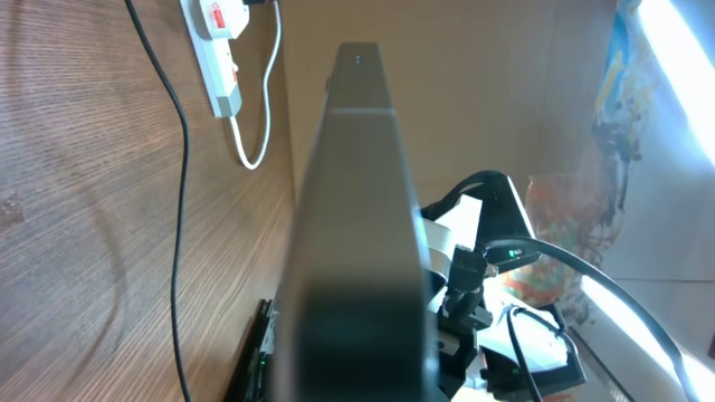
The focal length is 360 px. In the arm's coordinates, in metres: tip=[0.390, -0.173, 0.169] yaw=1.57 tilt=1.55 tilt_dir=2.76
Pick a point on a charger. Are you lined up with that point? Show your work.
Charger: pixel (181, 201)
Going straight down, the gripper lands: left of the picture
Gap right in the picture ≈ 0.172 m
Gap up in the picture ≈ 0.205 m
Picture right, in the arm's axes = (cos(yaw), sin(yaw)) = (cos(1.57), sin(1.57)) = (0.001, 1.000)
Picture up, in the arm's axes = (-sin(yaw), cos(yaw)) = (-1.000, 0.001)
Move = gap right × picture right + gap up × picture up = 0.172 × (0.001, 1.000) + 0.205 × (-1.000, 0.001) = (-0.205, 0.172) m
Target = tip + move = (0.390, -0.173) + (-0.205, 0.172) = (0.185, -0.001) m
Length of the move = √((-0.205)² + 0.172²) = 0.268 m
Lined up (within 0.02 m)? 0.268 ≥ 0.02, so no
